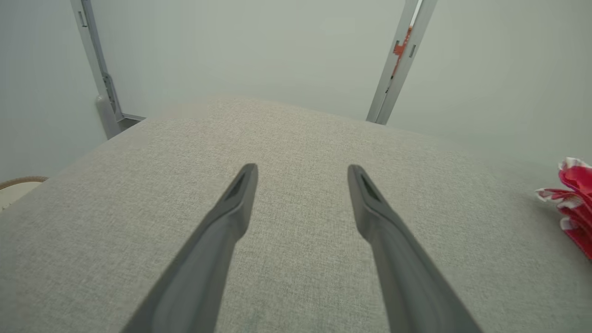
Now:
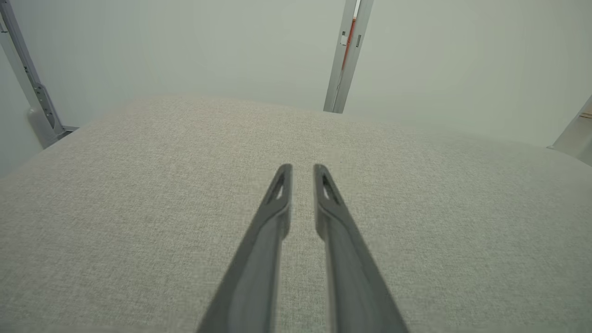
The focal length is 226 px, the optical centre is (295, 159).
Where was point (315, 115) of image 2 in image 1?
[364, 126]
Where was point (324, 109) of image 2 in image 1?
[367, 119]
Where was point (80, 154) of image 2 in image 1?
[146, 147]
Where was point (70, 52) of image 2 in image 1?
[135, 47]
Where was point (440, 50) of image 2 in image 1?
[502, 66]
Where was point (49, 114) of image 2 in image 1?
[111, 101]
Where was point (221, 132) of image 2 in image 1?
[273, 137]
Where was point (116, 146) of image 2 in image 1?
[177, 142]
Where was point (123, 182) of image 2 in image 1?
[185, 179]
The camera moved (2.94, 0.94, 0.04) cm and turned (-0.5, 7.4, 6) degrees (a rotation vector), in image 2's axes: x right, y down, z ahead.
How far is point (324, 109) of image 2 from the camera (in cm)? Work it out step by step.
In image 1: (367, 119)
Lens distortion: small
Corrected for the turn = (367, 119) rotated by (0.5, -7.4, -6) degrees = (332, 113)
Shift in x = 332 - 324 = 8 px, too small to triangulate
Depth by eye: about 80.8 cm
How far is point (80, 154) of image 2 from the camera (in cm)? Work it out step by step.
In image 1: (146, 147)
Lens distortion: too large to triangulate
Depth by eye: about 26.5 cm
